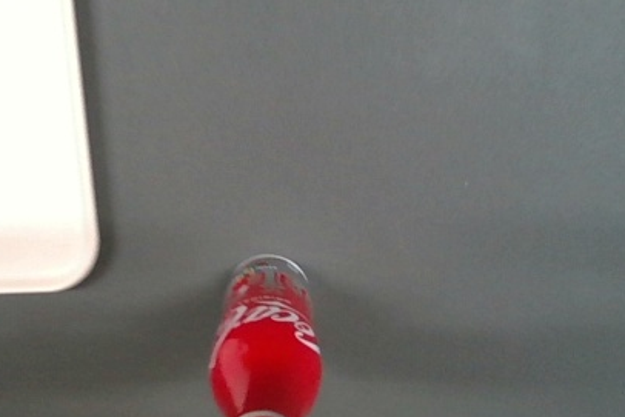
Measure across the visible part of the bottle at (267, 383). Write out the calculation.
True span ≈ 4.6 cm
Edge pixels: (211, 383), (320, 383)
Span in the image = 320 - 211 = 109 px
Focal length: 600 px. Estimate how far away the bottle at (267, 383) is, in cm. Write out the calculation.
Distance from the camera = focal length * true span / span in the image = 600 * 4.6 / 109 = 25.3 cm
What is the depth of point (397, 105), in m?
0.35
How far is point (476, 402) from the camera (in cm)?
38.6
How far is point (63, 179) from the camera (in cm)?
35.6
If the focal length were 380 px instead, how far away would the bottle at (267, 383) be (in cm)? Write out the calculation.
Distance from the camera = focal length * true span / span in the image = 380 * 4.6 / 109 = 16.0 cm
